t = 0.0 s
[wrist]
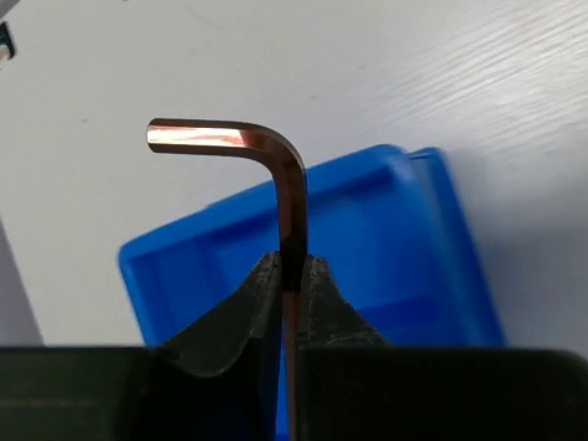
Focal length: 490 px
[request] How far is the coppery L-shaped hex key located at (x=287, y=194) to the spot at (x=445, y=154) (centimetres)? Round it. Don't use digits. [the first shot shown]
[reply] seventeen centimetres
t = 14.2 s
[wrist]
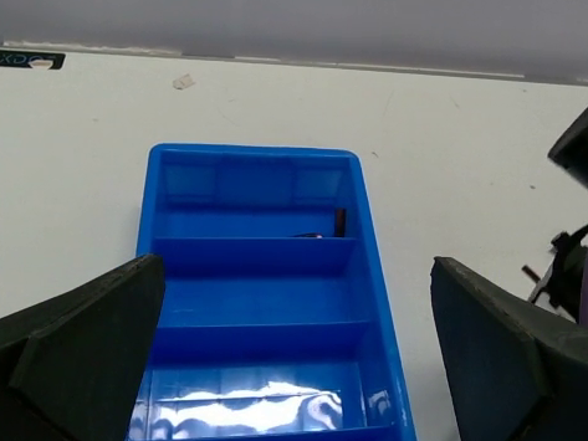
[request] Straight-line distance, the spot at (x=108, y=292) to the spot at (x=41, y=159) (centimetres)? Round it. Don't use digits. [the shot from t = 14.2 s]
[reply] forty-nine centimetres
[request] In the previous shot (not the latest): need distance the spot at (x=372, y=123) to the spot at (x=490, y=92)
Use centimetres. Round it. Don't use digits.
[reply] seven centimetres
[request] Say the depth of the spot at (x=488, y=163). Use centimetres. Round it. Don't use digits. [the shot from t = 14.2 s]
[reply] sixty-two centimetres
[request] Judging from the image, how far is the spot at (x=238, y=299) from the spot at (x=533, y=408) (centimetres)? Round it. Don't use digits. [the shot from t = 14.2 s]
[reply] forty centimetres
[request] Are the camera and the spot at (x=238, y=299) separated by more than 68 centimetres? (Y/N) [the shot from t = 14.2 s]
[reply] N
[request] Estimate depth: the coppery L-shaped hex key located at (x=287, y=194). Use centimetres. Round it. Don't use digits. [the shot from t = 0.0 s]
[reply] thirteen centimetres
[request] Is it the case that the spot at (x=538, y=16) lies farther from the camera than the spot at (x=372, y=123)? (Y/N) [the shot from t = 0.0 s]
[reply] N
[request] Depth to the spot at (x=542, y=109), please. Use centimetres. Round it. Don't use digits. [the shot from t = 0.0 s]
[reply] twenty-five centimetres
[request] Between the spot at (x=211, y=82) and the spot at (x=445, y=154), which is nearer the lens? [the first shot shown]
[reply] the spot at (x=445, y=154)
